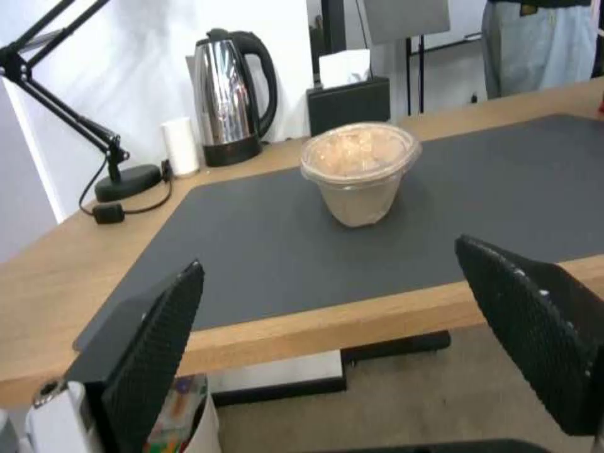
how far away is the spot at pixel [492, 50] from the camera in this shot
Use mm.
~1199 mm
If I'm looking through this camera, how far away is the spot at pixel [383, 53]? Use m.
~2.925 m
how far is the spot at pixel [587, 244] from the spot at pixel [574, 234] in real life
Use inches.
~0.7 in
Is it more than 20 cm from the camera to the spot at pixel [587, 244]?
Yes
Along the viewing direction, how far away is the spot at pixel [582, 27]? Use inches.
~41.5 in
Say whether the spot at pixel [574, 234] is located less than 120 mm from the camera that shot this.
No
